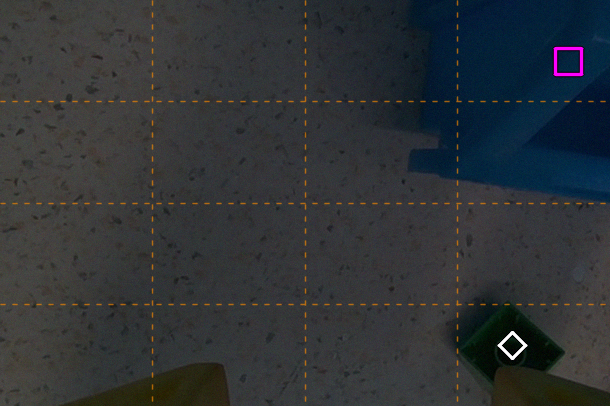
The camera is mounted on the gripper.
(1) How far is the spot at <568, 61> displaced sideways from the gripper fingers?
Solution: 1.9in right
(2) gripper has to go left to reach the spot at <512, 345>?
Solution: no
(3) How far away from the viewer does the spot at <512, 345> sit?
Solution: 9.5in
